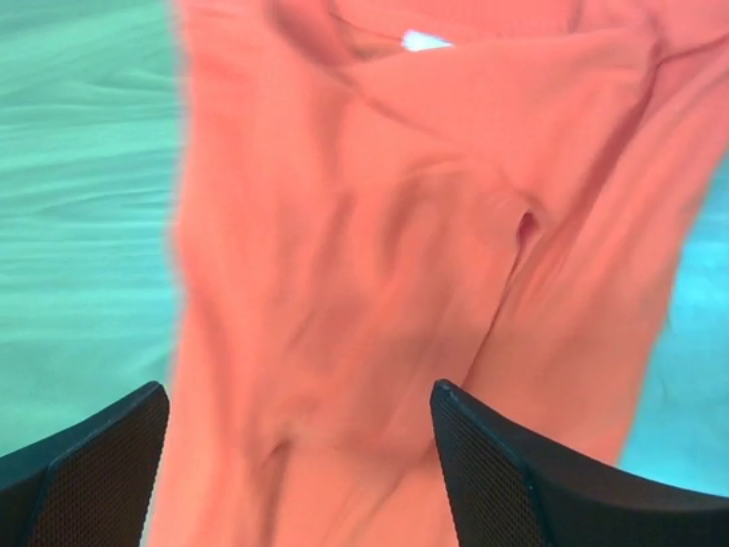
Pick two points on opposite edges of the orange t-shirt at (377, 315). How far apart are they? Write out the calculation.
Physical size ≈ 22.7 cm
Edges: (187, 301), (655, 336)
Apparent size = √((655 − 187)² + (336 − 301)²) = 469 px
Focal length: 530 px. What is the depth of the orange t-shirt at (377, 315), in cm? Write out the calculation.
Distance = focal length × physical size ÷ apparent size = 530 × 22.7 ÷ 469 = 25.7 cm
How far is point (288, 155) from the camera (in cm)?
26.3
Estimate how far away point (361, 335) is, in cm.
25.8
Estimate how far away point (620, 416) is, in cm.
21.8
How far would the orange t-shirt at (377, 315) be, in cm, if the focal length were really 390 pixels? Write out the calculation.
Distance = focal length × physical size ÷ apparent size = 390 × 22.7 ÷ 469 = 18.9 cm
